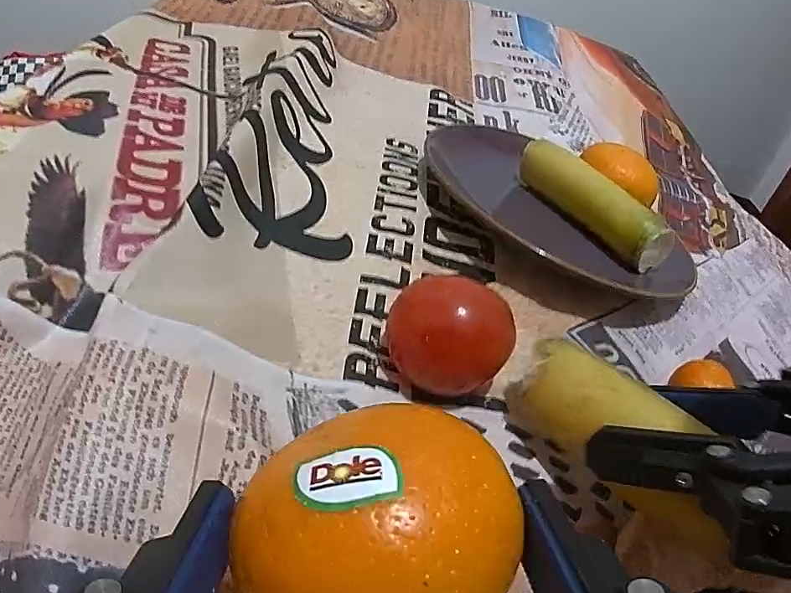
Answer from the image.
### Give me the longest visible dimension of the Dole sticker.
roughly 2.0 centimetres

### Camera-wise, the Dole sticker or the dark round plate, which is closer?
the Dole sticker

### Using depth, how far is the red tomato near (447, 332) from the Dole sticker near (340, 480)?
roughly 10.3 centimetres

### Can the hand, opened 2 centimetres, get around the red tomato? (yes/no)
no

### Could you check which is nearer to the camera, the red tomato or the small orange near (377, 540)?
the small orange

